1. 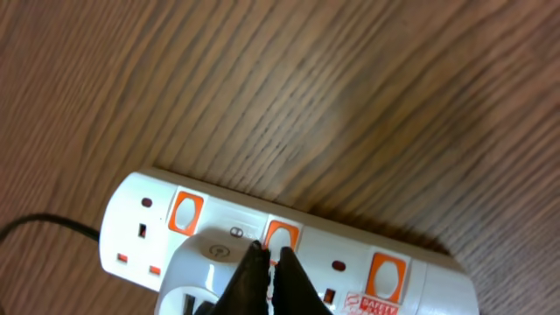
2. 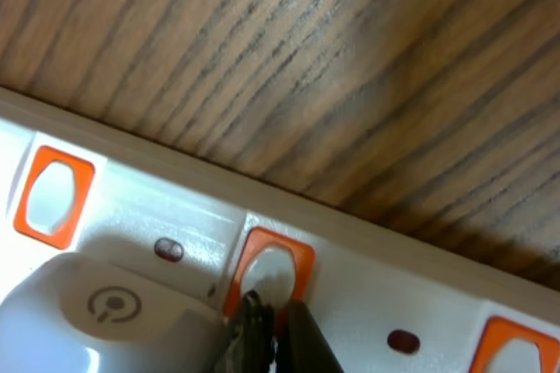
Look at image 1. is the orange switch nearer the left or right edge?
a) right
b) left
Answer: a
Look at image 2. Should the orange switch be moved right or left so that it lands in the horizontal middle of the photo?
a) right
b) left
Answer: a
